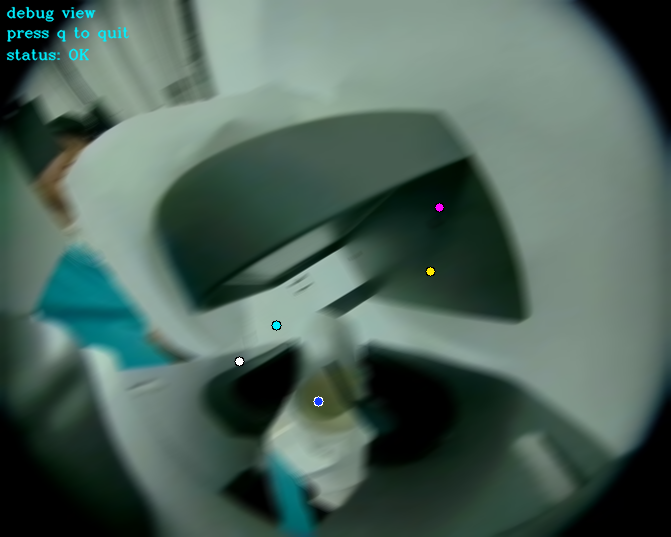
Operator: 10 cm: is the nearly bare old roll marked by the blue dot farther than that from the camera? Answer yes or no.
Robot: no
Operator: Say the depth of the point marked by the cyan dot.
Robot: It's about 193.5 cm away.
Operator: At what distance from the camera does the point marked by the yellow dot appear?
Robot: Approximately 8.9 cm.
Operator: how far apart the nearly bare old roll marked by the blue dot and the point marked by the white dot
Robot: Best guess: 3.5 cm.
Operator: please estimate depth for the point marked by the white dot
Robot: Roughly 4.8 cm.
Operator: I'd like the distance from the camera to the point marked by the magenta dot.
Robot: About 6.2 cm.
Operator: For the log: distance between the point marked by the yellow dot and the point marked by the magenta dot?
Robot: approx 4.2 cm
